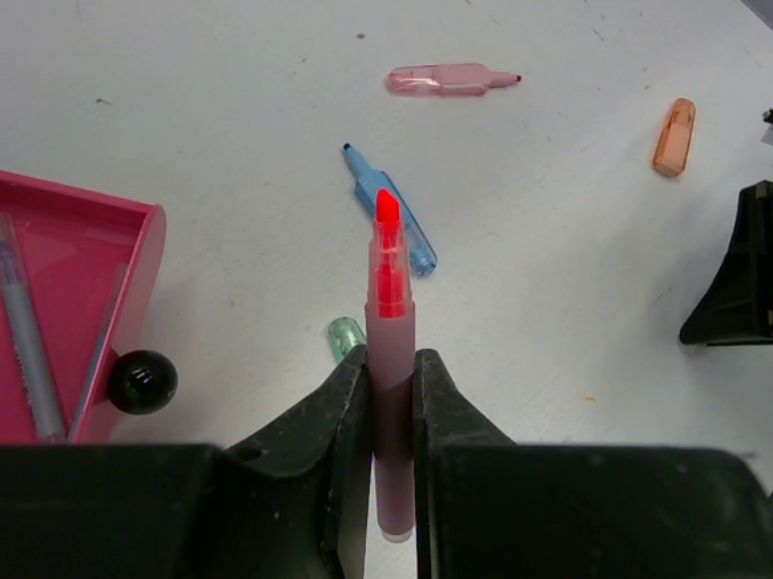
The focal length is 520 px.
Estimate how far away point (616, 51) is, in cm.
49.0
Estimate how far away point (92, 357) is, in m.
0.253
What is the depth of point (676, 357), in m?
0.400
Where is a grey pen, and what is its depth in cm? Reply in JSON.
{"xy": [40, 386], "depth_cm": 24.0}
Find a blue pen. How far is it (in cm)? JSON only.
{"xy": [365, 189], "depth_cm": 37.8}
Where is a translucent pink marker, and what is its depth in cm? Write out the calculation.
Location: (435, 77)
Edge pixels: (387, 79), (520, 79)
Size in the image = 520 - 387 = 133 px
True size ≈ 11.6 cm
Distance = focal length × true size / size in the image = 520 × 11.6 / 133 = 45.4 cm
